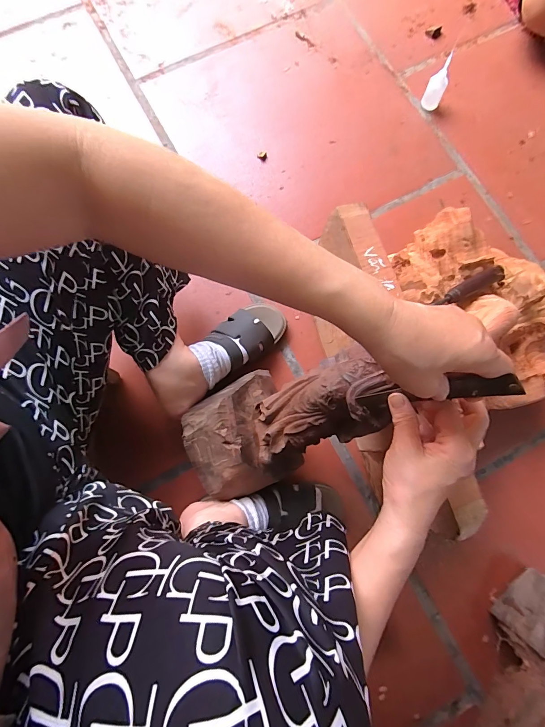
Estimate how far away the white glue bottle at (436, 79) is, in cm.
70.8
